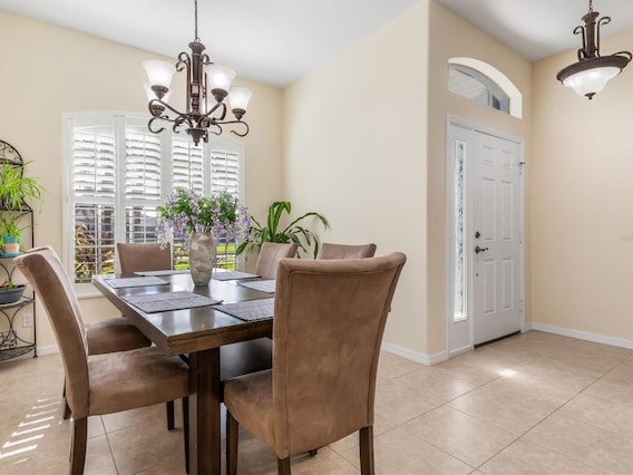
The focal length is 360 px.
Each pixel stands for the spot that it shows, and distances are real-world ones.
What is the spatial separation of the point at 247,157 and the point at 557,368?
3.85 metres

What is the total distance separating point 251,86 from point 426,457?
431cm

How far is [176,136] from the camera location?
3917mm

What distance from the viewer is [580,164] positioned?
12.5 feet

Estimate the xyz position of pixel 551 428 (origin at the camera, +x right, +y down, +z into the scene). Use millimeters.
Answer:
(1329, 1085, 2081)

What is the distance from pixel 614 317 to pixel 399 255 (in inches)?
140

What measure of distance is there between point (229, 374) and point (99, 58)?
138 inches

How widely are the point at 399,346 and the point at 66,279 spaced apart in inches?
105

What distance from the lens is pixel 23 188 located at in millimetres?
3007

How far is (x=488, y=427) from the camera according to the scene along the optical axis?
2.09 m

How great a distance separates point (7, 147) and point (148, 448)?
9.40 ft

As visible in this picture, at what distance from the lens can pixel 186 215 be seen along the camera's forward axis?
2.12 m

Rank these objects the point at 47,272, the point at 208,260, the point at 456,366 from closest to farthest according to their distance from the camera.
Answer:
1. the point at 47,272
2. the point at 208,260
3. the point at 456,366

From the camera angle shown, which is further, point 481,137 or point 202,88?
point 481,137

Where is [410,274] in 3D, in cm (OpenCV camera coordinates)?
(83, 33, 321)

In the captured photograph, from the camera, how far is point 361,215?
3.70 meters

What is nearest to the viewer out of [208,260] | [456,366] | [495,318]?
[208,260]

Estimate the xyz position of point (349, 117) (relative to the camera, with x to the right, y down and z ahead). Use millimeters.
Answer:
(348, -1283, 3848)

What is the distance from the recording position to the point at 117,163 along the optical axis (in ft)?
11.7

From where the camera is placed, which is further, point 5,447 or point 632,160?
point 632,160

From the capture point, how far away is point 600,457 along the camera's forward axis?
5.98ft

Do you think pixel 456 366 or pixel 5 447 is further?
pixel 456 366

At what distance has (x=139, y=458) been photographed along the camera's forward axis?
1.74m
